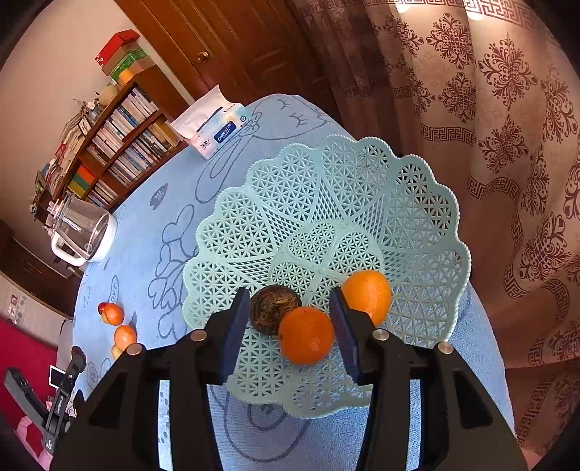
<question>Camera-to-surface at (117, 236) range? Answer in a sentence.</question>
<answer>Measured from the camera, the surface at (117, 236) is 446 millimetres away.</answer>
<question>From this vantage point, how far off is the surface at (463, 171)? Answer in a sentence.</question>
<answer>The surface at (463, 171) lies at roughly 519 millimetres from the camera.</answer>
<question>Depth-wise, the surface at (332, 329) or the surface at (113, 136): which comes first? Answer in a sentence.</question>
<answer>Looking at the surface at (332, 329) and the surface at (113, 136), what sits nearer the lens is the surface at (332, 329).</answer>
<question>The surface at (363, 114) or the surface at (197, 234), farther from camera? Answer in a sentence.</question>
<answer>Of the two, the surface at (363, 114) and the surface at (197, 234), the farther is the surface at (363, 114).</answer>
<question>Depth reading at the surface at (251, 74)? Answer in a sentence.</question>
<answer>The surface at (251, 74) is at a depth of 1006 millimetres.</answer>
